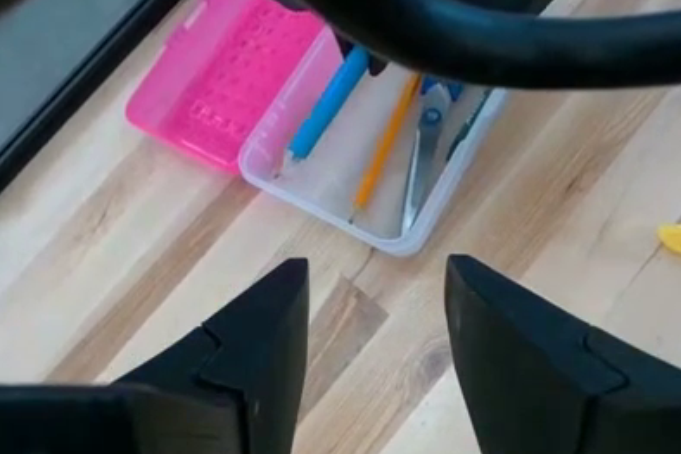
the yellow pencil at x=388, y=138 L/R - right
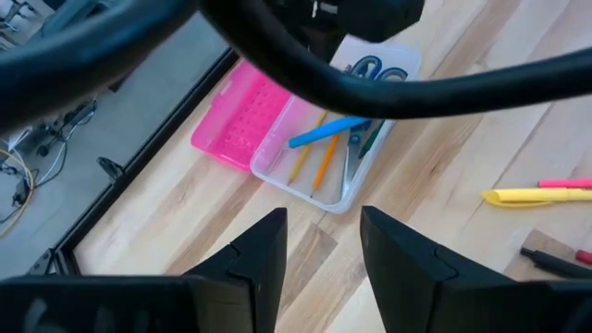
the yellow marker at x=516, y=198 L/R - right
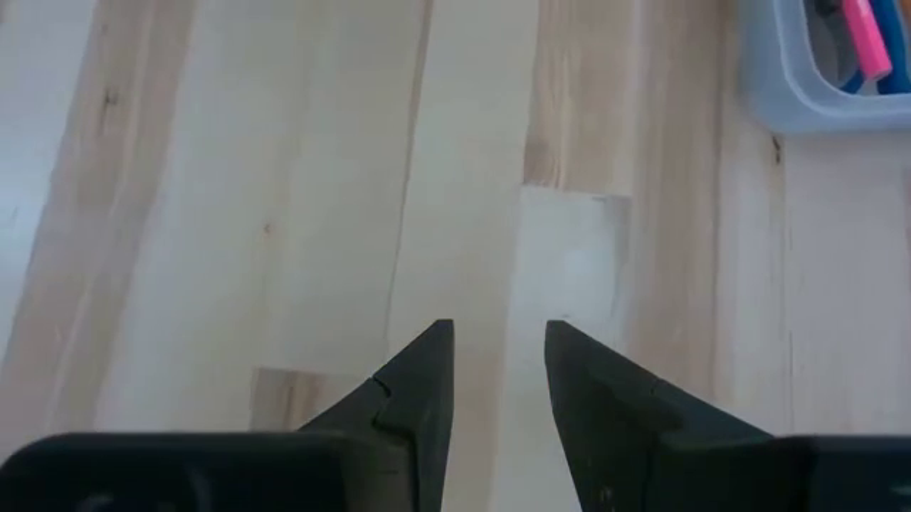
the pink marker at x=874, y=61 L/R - right
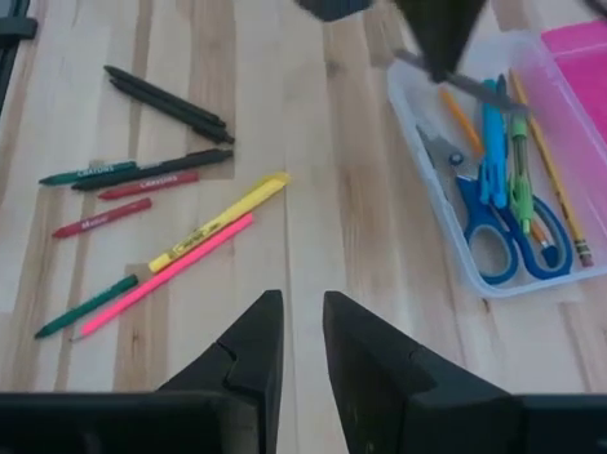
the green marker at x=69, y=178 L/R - left
